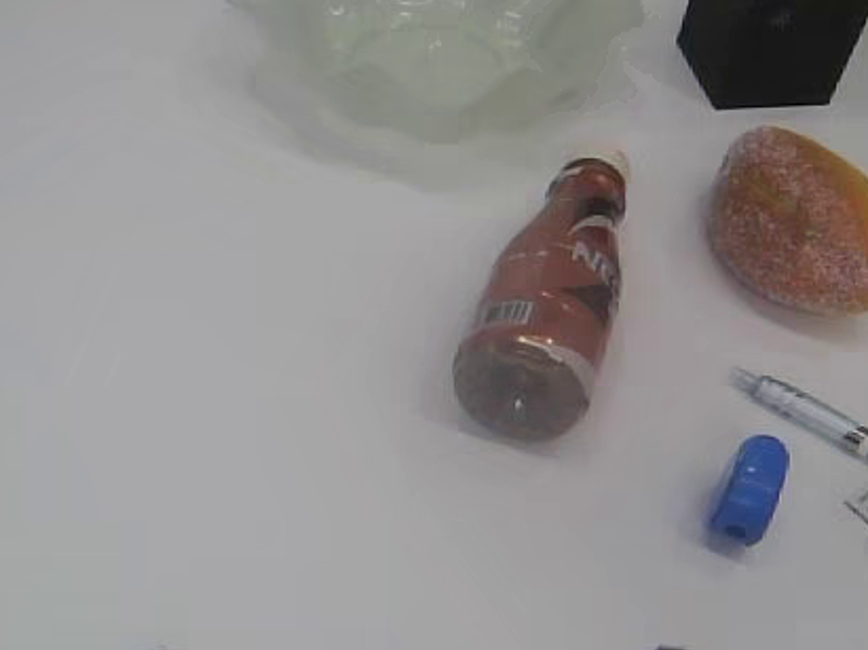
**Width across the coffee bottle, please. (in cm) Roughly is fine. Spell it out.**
five centimetres

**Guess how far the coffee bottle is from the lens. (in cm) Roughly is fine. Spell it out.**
forty-one centimetres

